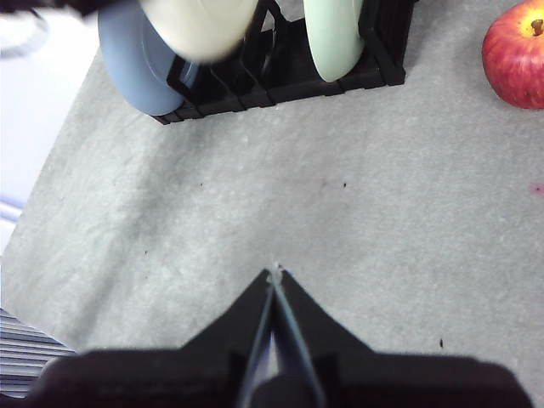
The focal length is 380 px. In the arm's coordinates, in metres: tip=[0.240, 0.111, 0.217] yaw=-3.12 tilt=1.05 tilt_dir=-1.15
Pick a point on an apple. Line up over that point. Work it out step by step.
Apple: at (512, 48)
Going straight down, the gripper lands at: (433, 363)
Offset right in the image ≈ 0.111 m
Offset up in the image ≈ 0.186 m
Image right, in the arm's axes = (cos(yaw), sin(yaw)) = (cos(-3.12), sin(-3.12)) = (-1.000, -0.022)
Image up, in the arm's axes = (-sin(yaw), cos(yaw)) = (0.022, -1.000)
Move = offset right · image right + offset up · image up = 0.111 · (-1.000, -0.022) + 0.186 · (0.022, -1.000) = (-0.107, -0.188) m
New position = tip + move = (0.240, 0.111) + (-0.107, -0.188) = (0.133, -0.077) m
Distance to move = √((-0.107)² + (-0.188)²) = 0.216 m
Lined up before moving (within 0.02 m)? 0.216 ≥ 0.02, so no
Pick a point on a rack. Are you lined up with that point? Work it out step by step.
Rack: at (269, 71)
Going straight down, the gripper lands at: (433, 363)
Offset right in the image ≈ -0.125 m
Offset up in the image ≈ 0.354 m
Image right, in the arm's axes = (cos(yaw), sin(yaw)) = (cos(-3.12), sin(-3.12)) = (-1.000, -0.022)
Image up, in the arm's axes = (-sin(yaw), cos(yaw)) = (0.022, -1.000)
Move = offset right · image right + offset up · image up = -0.125 · (-1.000, -0.022) + 0.354 · (0.022, -1.000) = (0.133, -0.351) m
New position = tip + move = (0.240, 0.111) + (0.133, -0.351) = (0.373, -0.240) m
Distance to move = √(0.133² + (-0.351)²) = 0.375 m
Lined up (within 0.02 m)? 0.375 ≥ 0.02, so no
